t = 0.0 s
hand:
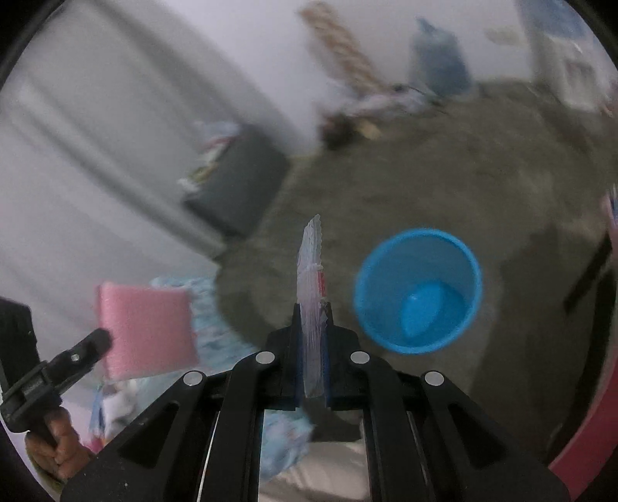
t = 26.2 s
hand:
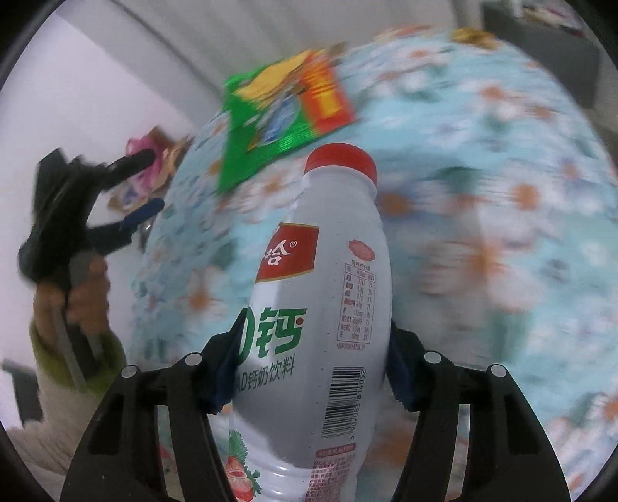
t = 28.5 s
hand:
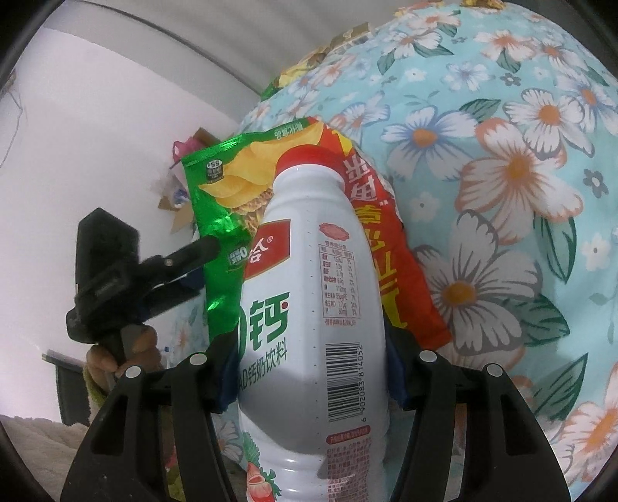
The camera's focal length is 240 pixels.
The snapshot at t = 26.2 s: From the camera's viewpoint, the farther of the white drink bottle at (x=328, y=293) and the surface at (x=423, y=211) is the surface at (x=423, y=211).
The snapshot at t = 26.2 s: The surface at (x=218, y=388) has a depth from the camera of 7.0cm.
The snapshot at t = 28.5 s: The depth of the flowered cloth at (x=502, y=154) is 10.6cm.
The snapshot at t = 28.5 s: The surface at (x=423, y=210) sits 13.8cm from the camera.
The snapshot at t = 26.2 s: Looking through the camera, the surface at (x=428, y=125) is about 15.7cm away.
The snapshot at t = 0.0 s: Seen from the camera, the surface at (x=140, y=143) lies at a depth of 96.4cm.
